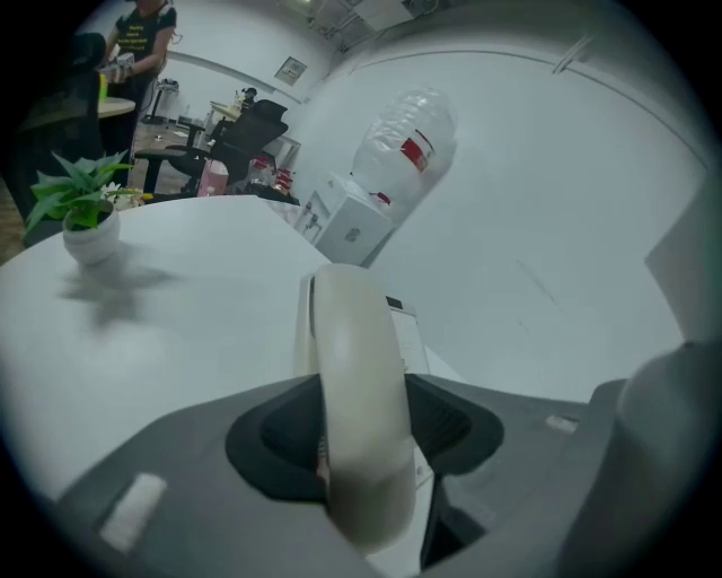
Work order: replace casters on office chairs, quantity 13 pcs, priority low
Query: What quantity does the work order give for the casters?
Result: 13 pcs
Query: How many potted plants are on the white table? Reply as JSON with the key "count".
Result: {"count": 1}
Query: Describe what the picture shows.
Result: A fisheye view from a gripper over a white table in an office, with a pale curved object between the gripper fingers and a person standing in the background.
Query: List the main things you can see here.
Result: A potted plant, a large clear plastic bottle, a white box, a pale curved handset-like object in the gripper, office chairs and a person.
Query: If I'm looking through this camera, how far away is the surface at (217,362)?
Result: That's 10.4 cm.
Query: What depth would a depth sensor at the camera report for the handset at (354,360)?
Result: It's 8.8 cm away.
Query: Which object, the surface at (370,175) or the surface at (358,446), has more distance to the camera?
Result: the surface at (370,175)
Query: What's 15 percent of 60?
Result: It's 9
